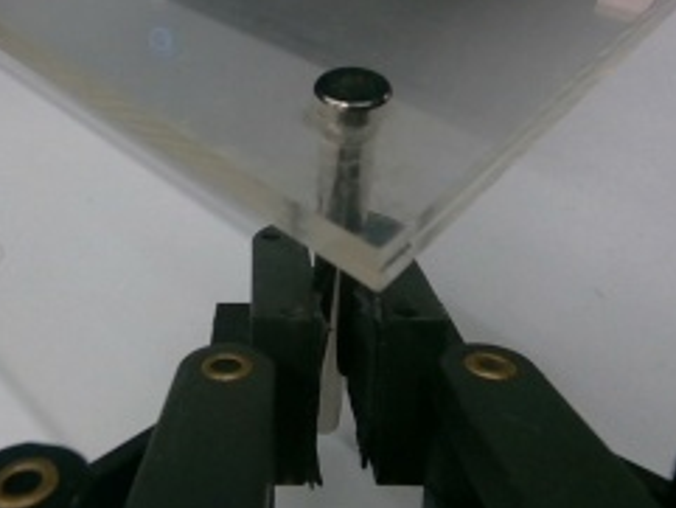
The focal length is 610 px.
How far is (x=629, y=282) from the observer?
0.136 m

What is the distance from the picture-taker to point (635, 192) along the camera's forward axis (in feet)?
0.489

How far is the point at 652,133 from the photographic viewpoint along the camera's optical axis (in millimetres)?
159

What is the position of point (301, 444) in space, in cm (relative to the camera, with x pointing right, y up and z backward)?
(-0.5, -2.3, -7.3)

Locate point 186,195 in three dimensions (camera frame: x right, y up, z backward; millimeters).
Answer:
(-41, 16, -160)

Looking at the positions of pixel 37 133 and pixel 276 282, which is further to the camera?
pixel 37 133

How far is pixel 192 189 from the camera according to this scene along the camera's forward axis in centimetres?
16.1

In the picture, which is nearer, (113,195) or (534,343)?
(534,343)

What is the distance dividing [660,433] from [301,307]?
8.0cm

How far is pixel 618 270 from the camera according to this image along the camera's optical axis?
0.138 m

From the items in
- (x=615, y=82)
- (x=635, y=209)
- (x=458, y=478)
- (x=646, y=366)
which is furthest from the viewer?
(x=615, y=82)

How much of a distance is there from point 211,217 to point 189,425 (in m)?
0.102

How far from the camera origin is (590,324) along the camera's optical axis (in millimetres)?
131

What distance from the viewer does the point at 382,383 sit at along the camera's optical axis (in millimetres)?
73

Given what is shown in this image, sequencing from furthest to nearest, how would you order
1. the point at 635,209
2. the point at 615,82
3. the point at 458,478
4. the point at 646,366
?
the point at 615,82 > the point at 635,209 > the point at 646,366 > the point at 458,478

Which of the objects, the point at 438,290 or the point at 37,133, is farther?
the point at 37,133

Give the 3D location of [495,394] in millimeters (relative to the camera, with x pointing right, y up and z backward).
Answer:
(16, -14, -65)

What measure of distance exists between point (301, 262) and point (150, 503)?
0.144 feet

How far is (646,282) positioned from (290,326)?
0.309 feet

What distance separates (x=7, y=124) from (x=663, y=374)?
0.188 metres

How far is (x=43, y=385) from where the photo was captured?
5.17 inches

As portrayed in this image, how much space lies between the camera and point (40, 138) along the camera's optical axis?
0.582ft

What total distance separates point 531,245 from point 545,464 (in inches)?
3.67
